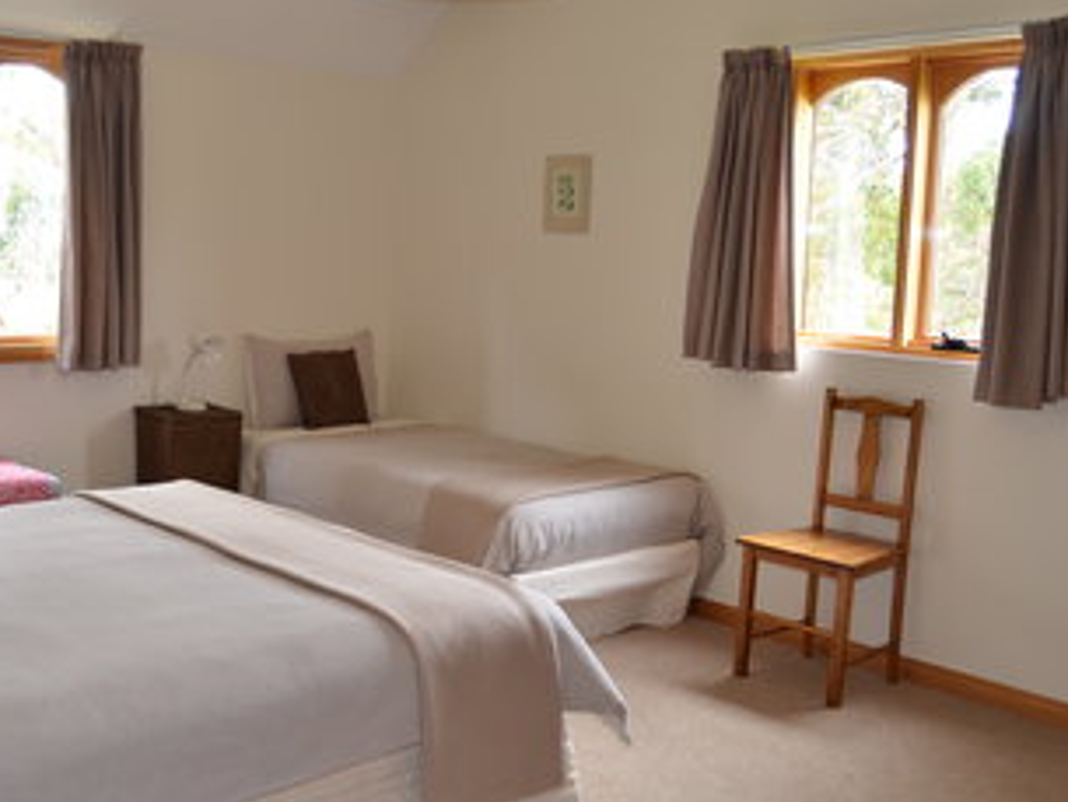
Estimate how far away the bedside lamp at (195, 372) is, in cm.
531.9
